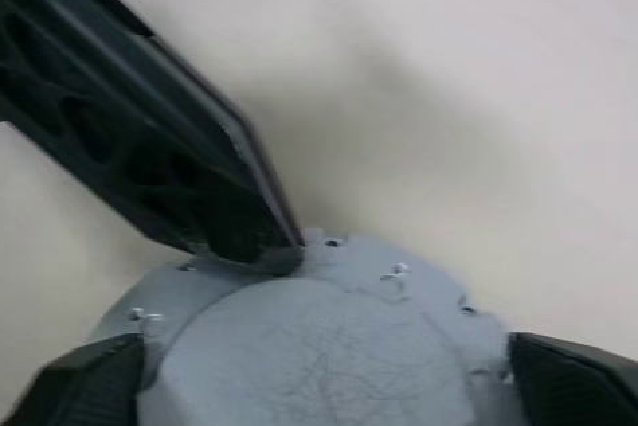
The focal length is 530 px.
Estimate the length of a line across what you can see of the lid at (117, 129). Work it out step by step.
Actual size ≈ 2.7 cm
Opposite edges: (78, 177), (177, 57)
Size in pixels = √((177 - 78)² + (177 - 57)²) = 156 px
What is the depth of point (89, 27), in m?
0.079
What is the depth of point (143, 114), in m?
0.083
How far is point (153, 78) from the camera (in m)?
0.082
